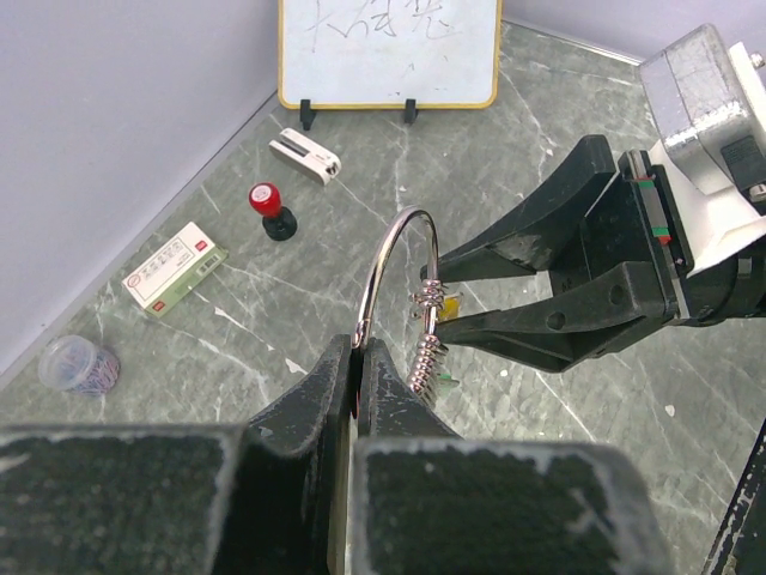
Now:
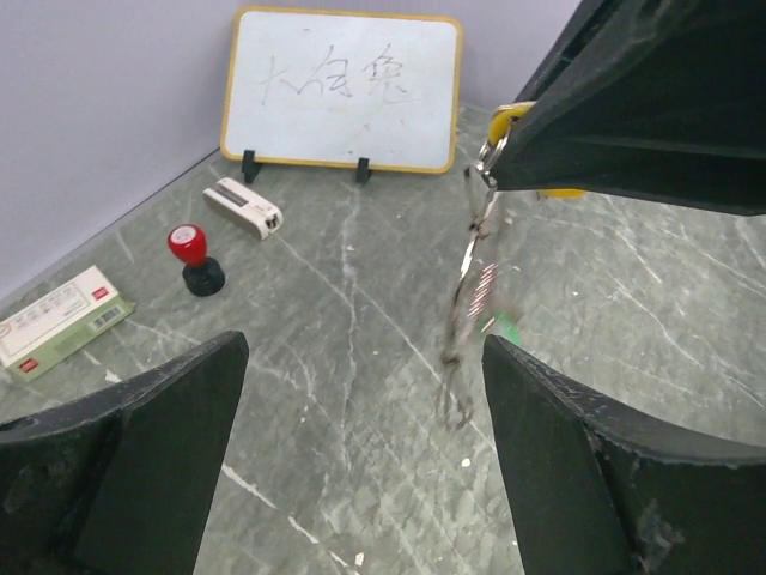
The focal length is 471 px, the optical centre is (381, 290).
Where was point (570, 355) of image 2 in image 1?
hidden
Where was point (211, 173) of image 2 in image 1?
[272, 121]
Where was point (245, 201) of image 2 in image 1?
[307, 151]
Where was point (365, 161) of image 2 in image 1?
[412, 102]
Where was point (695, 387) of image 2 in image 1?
hidden
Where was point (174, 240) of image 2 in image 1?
[254, 198]
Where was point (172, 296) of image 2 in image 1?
[256, 241]
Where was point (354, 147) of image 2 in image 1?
[401, 88]
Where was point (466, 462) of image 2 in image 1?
[504, 373]
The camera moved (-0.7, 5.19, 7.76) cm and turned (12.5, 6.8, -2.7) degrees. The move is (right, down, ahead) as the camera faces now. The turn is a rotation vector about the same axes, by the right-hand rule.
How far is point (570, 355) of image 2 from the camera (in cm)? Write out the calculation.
Same point in image 1: hidden, so can't triangulate
Estimated depth ≈ 45.2 cm
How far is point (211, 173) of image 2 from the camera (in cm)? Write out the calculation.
Same point in image 1: (272, 121)
Lens distortion: small
Without the rotation = (272, 121) rotated by (-12.5, -6.8, 2.7) degrees = (224, 221)
Disparity in y = 221 - 173 = 48 px
Pixels from centre = 221 - 290 = -69 px
Depth = (focal length × move down - pixels from centre × move ahead) / disparity = (471 × 5.19 - (-69) × 7.76) / 48 = (2444.49 - (-535.44)) / 48 = 2979.93 / 48 = 62.1 cm
